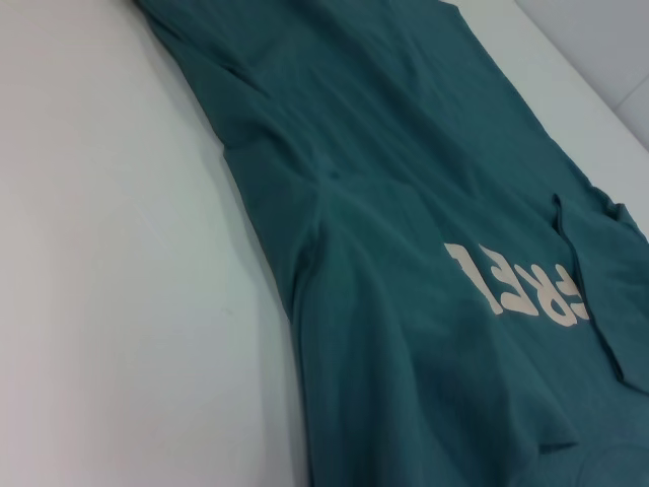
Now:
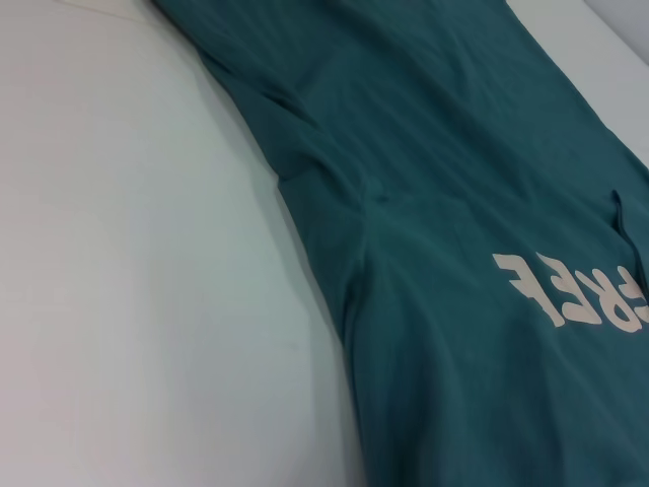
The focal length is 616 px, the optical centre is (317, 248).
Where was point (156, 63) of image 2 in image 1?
[101, 22]
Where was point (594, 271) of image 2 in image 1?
[533, 266]
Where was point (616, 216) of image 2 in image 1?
[556, 218]
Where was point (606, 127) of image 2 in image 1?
[550, 137]
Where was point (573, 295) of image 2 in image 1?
[512, 286]
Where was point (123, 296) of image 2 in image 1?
[46, 246]
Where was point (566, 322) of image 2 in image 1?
[504, 310]
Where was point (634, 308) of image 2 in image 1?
[570, 304]
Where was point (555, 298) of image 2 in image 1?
[494, 288]
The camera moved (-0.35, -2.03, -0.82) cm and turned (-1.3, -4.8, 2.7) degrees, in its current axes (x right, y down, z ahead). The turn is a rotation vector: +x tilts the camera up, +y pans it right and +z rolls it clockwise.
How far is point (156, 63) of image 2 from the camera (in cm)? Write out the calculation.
In image 1: (101, 22)
Lens distortion: small
With the camera's turn undone = (101, 22) rotated by (1.3, 4.8, -2.7) degrees = (145, 21)
Disparity in y = 21 - 63 = -42 px
Pixels from centre = 21 - 248 = -227 px
Depth = (focal length × move down - pixels from centre × move ahead) / disparity = (616 × (-2.03) - (-227) × (-0.82)) / (-42) = (-1250.48 - 186.14) / (-42) = -1436.62 / (-42) = 34.2 cm
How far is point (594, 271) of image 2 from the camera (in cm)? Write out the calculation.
In image 1: (533, 266)
Lens distortion: small
With the camera's turn undone = (533, 266) rotated by (1.3, 4.8, -2.7) degrees = (593, 241)
Disparity in y = 241 - 271 = -30 px
Pixels from centre = 241 - 248 = -7 px
Depth = (focal length × move down - pixels from centre × move ahead) / disparity = (616 × (-2.03) - (-7) × (-0.82)) / (-30) = (-1250.48 - 5.74) / (-30) = -1256.22 / (-30) = 41.9 cm
